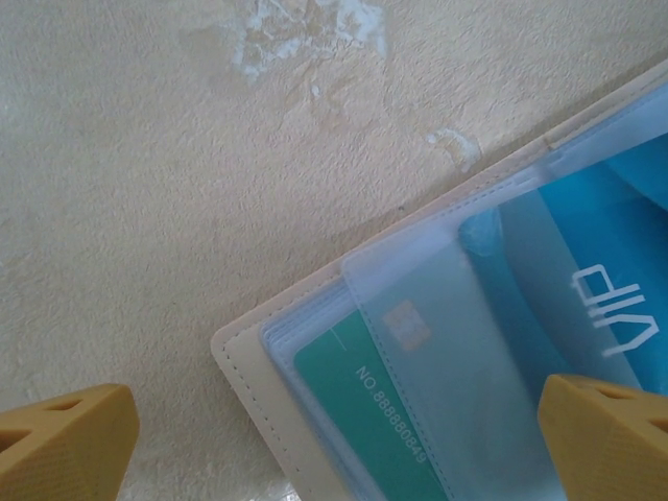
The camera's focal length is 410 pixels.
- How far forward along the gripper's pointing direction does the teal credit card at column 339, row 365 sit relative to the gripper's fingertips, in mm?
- Approximately 13 mm.
